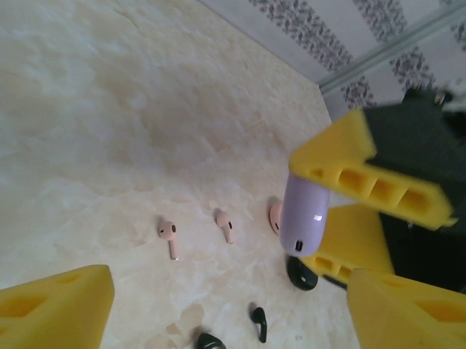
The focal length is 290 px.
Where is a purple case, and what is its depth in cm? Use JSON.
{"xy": [303, 218], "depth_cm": 12.8}
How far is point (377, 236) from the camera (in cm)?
16.3
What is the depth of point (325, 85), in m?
0.822
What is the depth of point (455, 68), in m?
0.648
